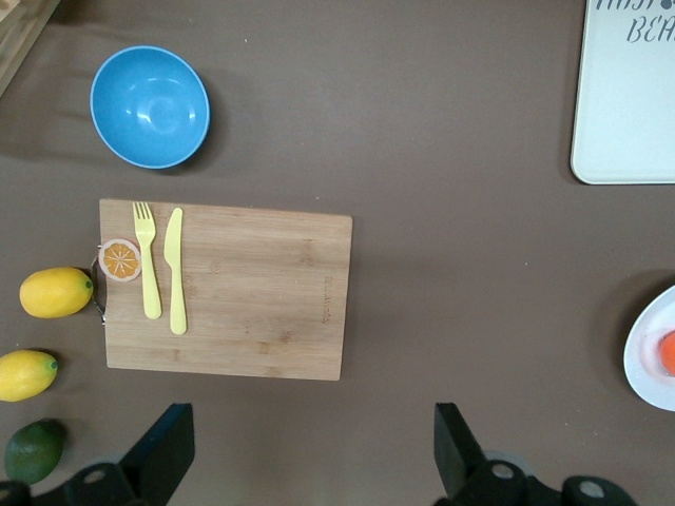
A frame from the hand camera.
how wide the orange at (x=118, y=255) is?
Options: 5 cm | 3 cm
5 cm

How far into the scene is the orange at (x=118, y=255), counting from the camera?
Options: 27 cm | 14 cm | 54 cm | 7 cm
54 cm

